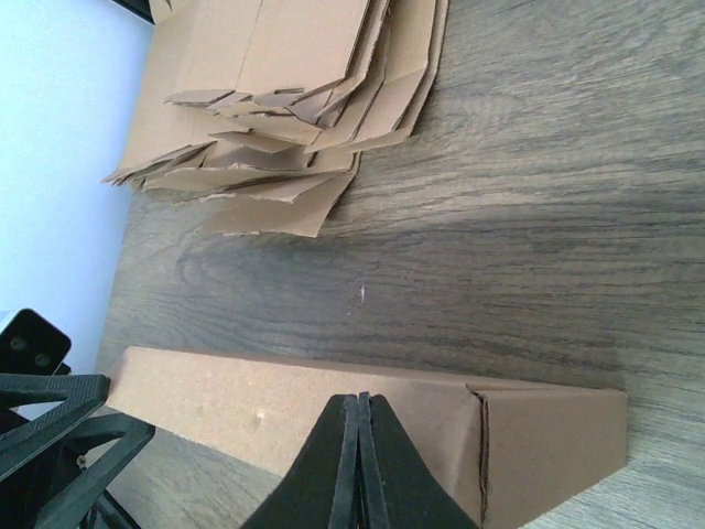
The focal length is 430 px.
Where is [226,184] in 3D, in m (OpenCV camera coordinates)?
(-0.102, -0.066, 0.353)

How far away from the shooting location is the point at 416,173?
286 millimetres

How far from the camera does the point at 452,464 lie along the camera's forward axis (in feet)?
0.27

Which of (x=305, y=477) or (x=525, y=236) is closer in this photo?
(x=305, y=477)

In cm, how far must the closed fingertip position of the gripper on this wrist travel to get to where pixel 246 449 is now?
4.8

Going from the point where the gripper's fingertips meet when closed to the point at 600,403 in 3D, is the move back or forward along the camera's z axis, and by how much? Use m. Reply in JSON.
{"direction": "forward", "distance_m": 0.053}

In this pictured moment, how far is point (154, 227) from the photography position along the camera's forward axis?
574mm

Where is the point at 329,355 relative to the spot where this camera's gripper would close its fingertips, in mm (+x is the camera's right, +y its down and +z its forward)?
(-16, 31, 213)

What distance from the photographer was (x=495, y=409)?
0.09 metres

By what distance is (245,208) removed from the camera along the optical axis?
1.219 ft

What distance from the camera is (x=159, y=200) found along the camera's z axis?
0.58 m

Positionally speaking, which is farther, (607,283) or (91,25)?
(91,25)

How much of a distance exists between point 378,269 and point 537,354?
11.7 cm

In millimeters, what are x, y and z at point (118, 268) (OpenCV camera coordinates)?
(-347, 6, 639)

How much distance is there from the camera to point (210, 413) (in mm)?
145

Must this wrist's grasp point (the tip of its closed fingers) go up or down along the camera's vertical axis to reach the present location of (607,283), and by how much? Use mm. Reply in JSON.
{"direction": "up", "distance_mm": 26}

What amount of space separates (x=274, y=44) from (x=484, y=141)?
0.26m

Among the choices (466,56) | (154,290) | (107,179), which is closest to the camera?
(466,56)

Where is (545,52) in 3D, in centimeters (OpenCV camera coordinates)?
(11.0, -11.9, 23.9)

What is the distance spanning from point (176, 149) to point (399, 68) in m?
0.35

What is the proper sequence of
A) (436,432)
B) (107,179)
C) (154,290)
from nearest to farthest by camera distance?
(436,432) → (154,290) → (107,179)

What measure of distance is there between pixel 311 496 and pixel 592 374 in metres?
0.18

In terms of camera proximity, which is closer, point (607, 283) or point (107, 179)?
point (607, 283)

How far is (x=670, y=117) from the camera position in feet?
0.63

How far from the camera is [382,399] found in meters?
0.09

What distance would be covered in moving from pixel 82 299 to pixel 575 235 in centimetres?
70.4

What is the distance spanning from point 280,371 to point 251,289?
26.8 cm
